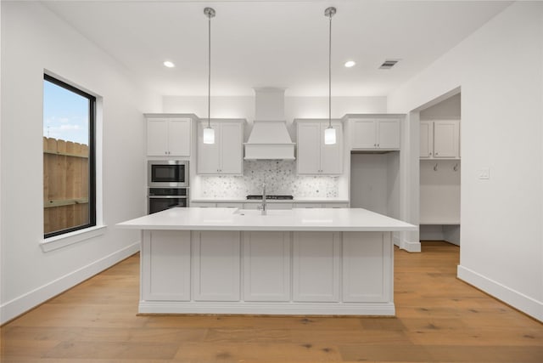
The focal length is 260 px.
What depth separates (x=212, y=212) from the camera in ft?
9.41

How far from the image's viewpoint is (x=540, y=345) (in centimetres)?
195

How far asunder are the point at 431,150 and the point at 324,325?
3.93 metres

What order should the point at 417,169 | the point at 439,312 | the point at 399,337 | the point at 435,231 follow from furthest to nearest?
the point at 435,231
the point at 417,169
the point at 439,312
the point at 399,337

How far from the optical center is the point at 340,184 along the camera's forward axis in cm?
517

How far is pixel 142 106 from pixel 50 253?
2803 millimetres

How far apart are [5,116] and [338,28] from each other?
332 cm

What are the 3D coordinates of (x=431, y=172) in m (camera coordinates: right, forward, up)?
(3.07, 5.01, 0.16)

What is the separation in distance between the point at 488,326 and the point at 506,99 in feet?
7.08

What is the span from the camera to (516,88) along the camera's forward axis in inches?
99.3

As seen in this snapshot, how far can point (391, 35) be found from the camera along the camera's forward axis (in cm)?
307

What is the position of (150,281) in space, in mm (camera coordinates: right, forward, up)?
(-1108, 2387, -917)

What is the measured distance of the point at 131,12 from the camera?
2697 mm

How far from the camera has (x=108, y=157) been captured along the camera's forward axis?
3.62 m

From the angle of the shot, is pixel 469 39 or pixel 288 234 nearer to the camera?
pixel 288 234

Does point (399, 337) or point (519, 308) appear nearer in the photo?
point (399, 337)

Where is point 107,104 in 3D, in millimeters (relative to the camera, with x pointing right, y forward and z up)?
(-2272, 3605, 1069)

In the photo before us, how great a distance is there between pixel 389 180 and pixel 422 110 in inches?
55.7

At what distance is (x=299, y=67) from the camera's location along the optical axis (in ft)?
12.9

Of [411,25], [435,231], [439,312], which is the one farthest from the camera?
[435,231]

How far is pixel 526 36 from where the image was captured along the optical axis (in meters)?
2.42

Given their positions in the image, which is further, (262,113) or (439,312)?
(262,113)

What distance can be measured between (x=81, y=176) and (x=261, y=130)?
285 centimetres
